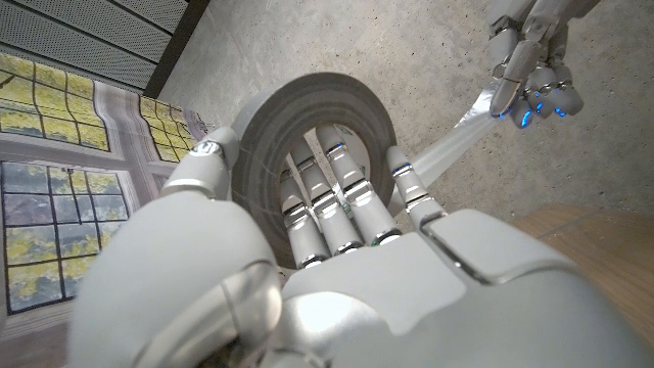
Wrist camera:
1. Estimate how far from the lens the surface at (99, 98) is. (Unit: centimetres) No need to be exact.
Depth: 66 cm.
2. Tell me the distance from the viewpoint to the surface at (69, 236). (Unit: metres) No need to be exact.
Depth: 0.42 m.
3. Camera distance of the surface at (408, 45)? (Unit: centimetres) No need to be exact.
70 cm.
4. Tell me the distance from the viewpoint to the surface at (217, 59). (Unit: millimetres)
The surface at (217, 59) sits about 1173 mm away.
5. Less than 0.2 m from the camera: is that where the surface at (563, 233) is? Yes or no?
No.
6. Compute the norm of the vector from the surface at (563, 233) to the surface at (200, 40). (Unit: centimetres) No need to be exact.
roughly 159 cm
